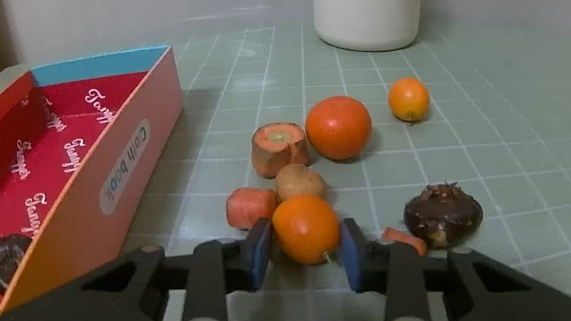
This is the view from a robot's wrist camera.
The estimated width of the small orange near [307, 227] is 1.1 inches.
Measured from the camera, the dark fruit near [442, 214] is 6.0 inches away.
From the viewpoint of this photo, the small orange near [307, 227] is 5.4 inches away.
